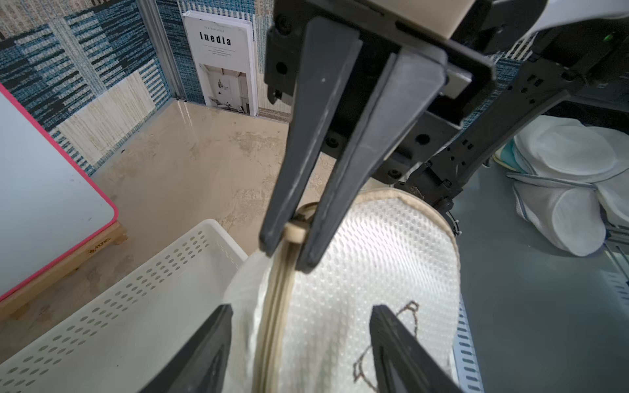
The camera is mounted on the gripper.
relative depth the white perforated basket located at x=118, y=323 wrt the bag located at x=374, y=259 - 21.8 cm
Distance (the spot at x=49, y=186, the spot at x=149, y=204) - 18.4 cm
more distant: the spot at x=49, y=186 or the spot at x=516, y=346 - The spot at x=516, y=346
